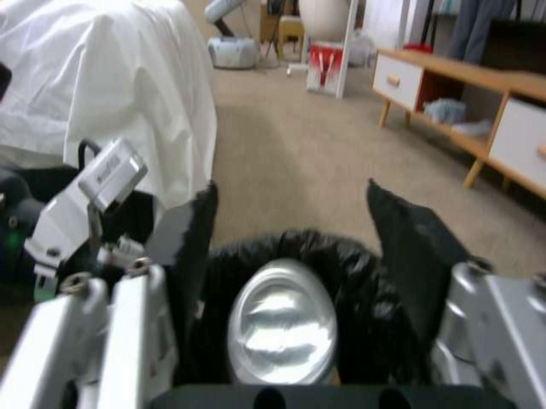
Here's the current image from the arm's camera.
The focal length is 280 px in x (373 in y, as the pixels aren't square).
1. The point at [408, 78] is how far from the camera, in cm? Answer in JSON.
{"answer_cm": 161.7}
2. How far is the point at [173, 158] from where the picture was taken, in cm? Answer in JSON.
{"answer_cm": 50.6}
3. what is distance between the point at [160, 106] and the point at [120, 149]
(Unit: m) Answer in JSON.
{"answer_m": 0.309}
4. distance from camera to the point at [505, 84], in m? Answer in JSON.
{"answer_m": 1.102}
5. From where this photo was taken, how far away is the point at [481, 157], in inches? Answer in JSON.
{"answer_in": 46.8}
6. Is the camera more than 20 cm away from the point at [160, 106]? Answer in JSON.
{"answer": true}
